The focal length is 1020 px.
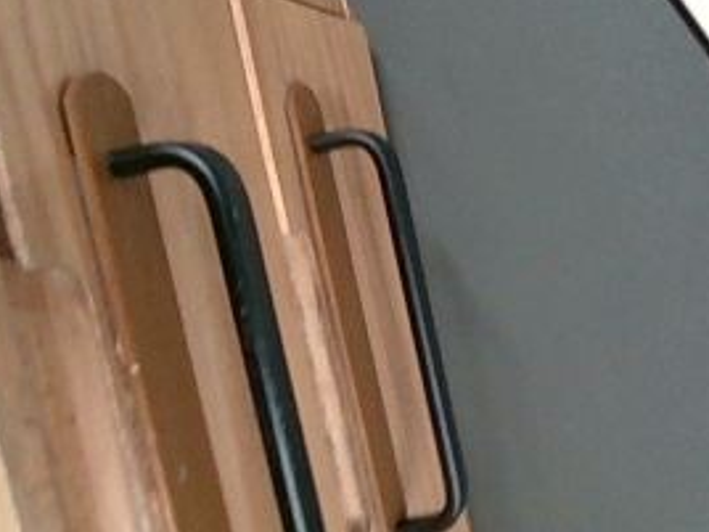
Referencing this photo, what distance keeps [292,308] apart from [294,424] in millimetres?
109

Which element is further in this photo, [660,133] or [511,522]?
[511,522]

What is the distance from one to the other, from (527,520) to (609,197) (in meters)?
0.18

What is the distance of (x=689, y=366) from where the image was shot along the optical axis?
19.99 inches

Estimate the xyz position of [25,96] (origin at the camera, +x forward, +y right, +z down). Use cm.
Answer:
(25.9, -7.7, -4.1)

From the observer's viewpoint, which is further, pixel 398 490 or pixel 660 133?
pixel 660 133

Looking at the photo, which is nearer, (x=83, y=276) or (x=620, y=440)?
(x=83, y=276)

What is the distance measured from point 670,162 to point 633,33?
6.8 cm

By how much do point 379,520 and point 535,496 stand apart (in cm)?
15.8

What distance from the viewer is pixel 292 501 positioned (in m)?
0.28

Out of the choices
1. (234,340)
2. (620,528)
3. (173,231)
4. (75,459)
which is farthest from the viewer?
(620,528)

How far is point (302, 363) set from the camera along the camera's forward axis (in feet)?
1.28

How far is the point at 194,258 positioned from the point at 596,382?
278mm

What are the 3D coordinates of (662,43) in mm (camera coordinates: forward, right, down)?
(488, 153, -111)

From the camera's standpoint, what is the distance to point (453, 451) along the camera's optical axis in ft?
1.35

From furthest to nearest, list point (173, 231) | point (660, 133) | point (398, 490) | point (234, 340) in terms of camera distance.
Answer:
point (660, 133), point (398, 490), point (234, 340), point (173, 231)

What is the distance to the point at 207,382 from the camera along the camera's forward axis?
0.31 meters

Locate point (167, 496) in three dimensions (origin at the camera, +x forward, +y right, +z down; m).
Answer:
(0.275, -0.047, 0.059)

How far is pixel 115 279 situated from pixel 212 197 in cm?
3.2

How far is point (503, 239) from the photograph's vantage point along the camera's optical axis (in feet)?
1.73

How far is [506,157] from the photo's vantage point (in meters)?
0.52

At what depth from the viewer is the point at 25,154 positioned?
0.26 metres

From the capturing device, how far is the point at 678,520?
1.708 ft
